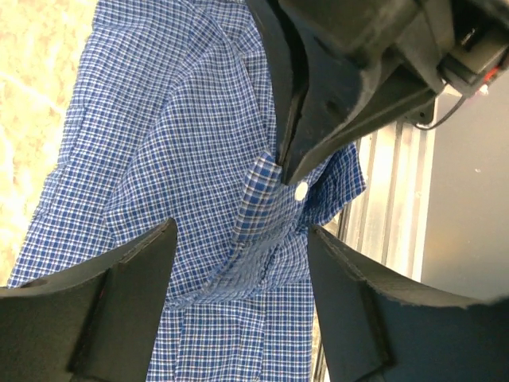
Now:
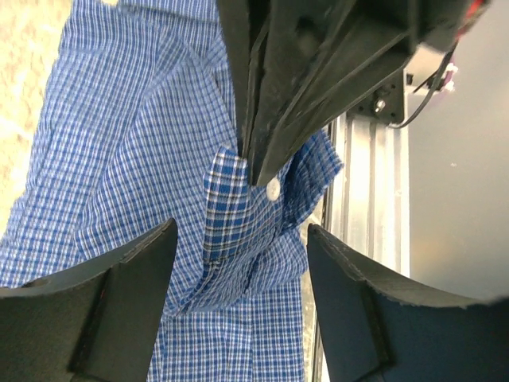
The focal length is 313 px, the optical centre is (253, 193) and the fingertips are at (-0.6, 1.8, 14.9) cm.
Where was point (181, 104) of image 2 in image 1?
[212, 90]
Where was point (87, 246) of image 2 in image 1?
[118, 226]
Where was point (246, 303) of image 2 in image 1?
[260, 295]
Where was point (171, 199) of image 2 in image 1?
[197, 185]
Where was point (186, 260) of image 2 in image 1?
[209, 245]
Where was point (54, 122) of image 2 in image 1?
[87, 100]
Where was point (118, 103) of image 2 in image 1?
[148, 84]
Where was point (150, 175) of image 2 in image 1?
[179, 161]
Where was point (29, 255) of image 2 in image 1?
[60, 229]
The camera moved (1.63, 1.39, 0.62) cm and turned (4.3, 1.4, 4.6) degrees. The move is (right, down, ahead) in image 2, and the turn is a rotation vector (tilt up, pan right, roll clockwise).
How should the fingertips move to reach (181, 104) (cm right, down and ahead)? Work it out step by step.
Match in image 1: (212, 90)
Lens distortion: small
With the camera's turn undone = (212, 90) rotated by (-4.3, -1.4, -4.6) degrees = (198, 119)
Shift in x = 198 - 181 = 17 px
Pixels from centre = 198 - 253 = -55 px
Depth = (focal length * move right - pixels from centre * move ahead) / shift = (313 * 1.63 - (-55) * 0.62) / 17 = (510.19 - (-34.1)) / 17 = 544.29 / 17 = 32.0 cm
Right of the camera = (x - centre x) * depth / focal length = (181 - 253) * 32.0 / 313 = -7.4 cm
Down from the camera = (y - centre y) * depth / focal length = (104 - 193) * 32.0 / 313 = -9.1 cm
Offset = (right, down, depth) - fingertips = (-7.4, -9.1, 32.0) - (-0.6, 1.8, 14.9) = (-6.8, -10.9, 17.1) cm
Is that point where the fingertips would close? no
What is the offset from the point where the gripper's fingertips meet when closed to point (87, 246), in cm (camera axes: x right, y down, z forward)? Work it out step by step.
Match in image 1: (118, 226)
Lens distortion: small
With the camera's turn undone = (118, 226) rotated by (-4.3, -1.4, -4.6) degrees = (111, 262)
Shift in x = 111 - 87 = 24 px
Pixels from centre = 111 - 253 = -142 px
Depth = (focal length * move right - pixels from centre * move ahead) / shift = (313 * 1.63 - (-142) * 0.62) / 24 = (510.19 - (-88.04)) / 24 = 598.23 / 24 = 24.9 cm
Right of the camera = (x - centre x) * depth / focal length = (87 - 253) * 24.9 / 313 = -13.2 cm
Down from the camera = (y - centre y) * depth / focal length = (246 - 193) * 24.9 / 313 = 4.2 cm
Offset = (right, down, depth) - fingertips = (-13.2, 4.2, 24.9) - (-0.6, 1.8, 14.9) = (-12.6, 2.4, 10.0) cm
Is that point where the fingertips would close? no
